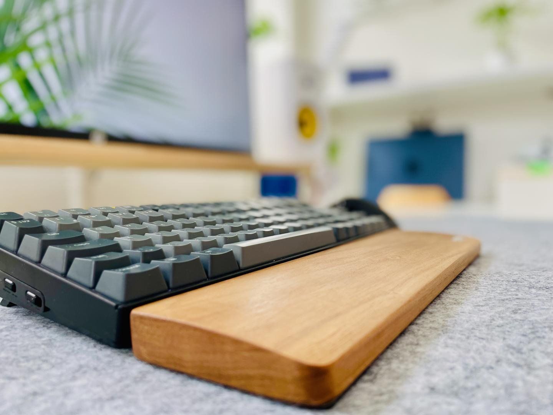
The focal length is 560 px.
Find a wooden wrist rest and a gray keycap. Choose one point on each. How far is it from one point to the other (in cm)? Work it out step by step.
Wooden wrist rest: at (302, 315), depth ≈ 33.2 cm
Gray keycap: at (281, 246), depth ≈ 42.1 cm
Gap in the image plane ≈ 3.7 cm
Depth gap = 42.1 - 33.2 = 8.9 cm
Straight-line distance = √(gap in the image plane² + depth gap²) = √(3.7² + 8.9²) = 9.6 cm
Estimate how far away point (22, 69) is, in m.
0.614
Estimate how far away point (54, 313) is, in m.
0.358
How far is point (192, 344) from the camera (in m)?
0.321
